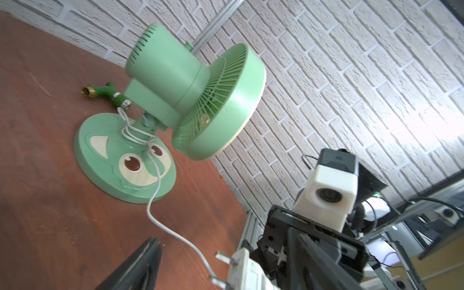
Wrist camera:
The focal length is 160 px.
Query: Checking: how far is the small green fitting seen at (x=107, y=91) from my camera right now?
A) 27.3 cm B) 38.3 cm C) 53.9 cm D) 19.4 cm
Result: B
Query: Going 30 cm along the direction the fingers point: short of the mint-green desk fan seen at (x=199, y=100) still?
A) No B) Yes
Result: A
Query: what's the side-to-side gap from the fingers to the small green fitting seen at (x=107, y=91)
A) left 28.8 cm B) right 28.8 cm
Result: A
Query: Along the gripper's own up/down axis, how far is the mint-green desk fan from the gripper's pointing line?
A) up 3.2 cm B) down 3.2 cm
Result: A
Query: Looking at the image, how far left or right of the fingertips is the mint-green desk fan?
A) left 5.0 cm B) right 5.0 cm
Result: A
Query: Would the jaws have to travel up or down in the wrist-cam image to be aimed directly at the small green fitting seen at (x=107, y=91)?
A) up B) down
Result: A
